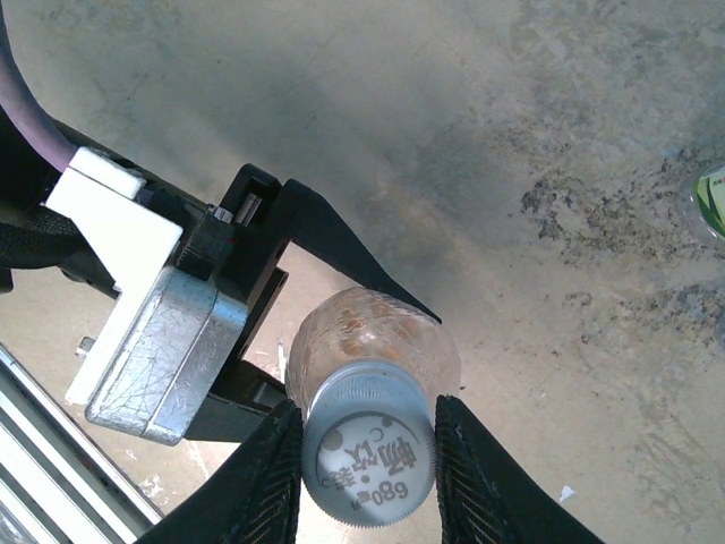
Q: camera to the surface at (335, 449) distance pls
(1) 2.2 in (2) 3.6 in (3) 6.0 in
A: (2)
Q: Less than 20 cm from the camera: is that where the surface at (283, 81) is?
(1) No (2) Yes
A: (1)
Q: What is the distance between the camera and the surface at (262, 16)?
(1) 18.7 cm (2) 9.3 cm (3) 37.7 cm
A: (3)
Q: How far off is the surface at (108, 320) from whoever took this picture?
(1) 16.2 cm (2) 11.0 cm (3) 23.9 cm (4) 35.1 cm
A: (2)
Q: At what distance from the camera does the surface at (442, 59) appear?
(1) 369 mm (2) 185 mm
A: (1)
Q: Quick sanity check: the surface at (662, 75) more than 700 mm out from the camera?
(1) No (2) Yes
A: (1)
